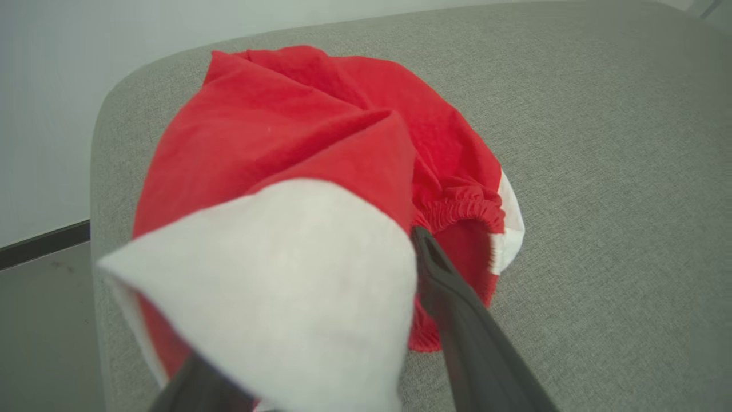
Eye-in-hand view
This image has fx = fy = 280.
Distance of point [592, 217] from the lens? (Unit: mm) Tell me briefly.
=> Maybe 191 millimetres.
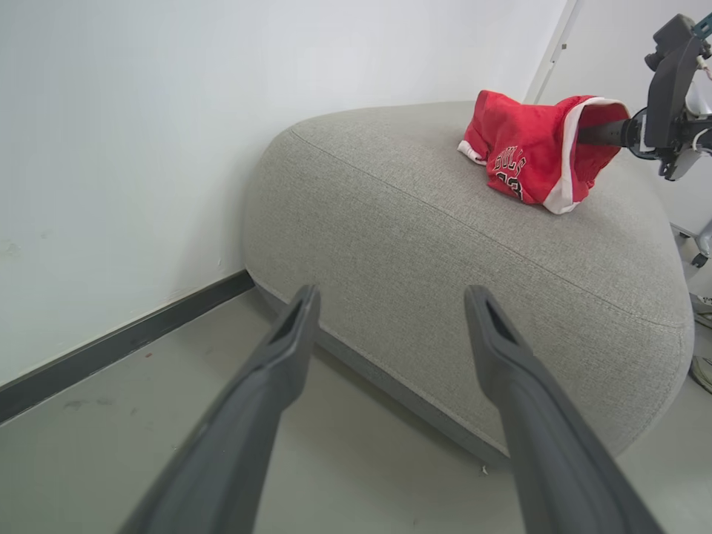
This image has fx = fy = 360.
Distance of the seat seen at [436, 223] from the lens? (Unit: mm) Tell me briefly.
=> Maybe 372 millimetres.
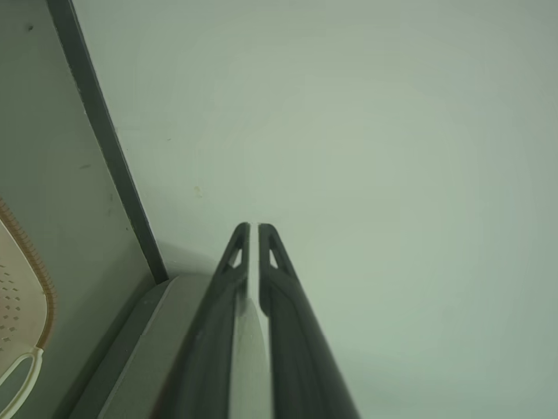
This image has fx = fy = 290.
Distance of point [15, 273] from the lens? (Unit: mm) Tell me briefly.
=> Maybe 320 millimetres.
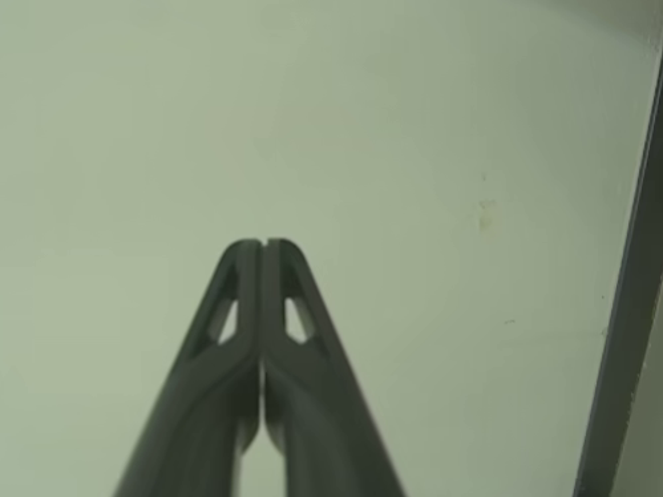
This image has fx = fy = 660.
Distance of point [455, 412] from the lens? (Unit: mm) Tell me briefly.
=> Maybe 769 millimetres.
